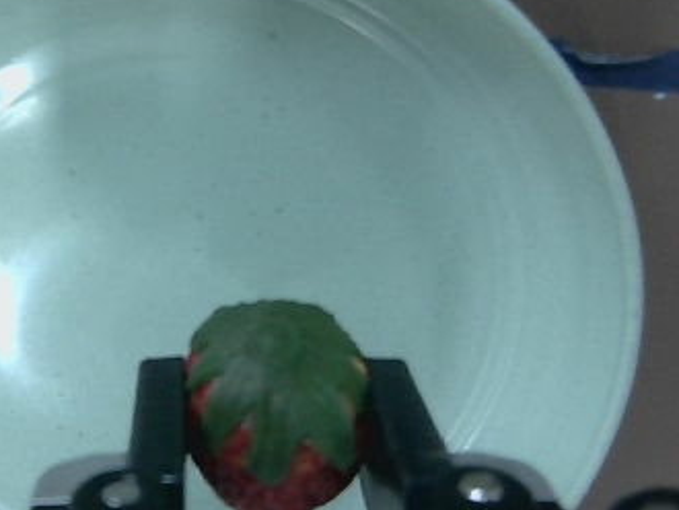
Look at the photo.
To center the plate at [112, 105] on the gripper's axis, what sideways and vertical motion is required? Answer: 3.2 centimeters left, then 4.5 centimeters up
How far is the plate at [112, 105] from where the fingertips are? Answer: 7.3 centimeters
